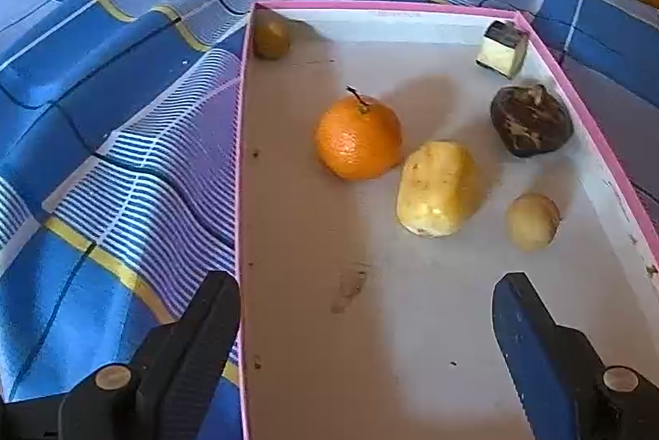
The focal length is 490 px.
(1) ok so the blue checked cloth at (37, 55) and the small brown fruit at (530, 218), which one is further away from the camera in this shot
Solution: blue checked cloth
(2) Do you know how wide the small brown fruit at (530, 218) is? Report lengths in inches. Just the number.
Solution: 1.0
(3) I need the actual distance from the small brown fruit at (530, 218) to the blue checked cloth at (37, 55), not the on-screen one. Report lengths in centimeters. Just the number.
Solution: 32.0
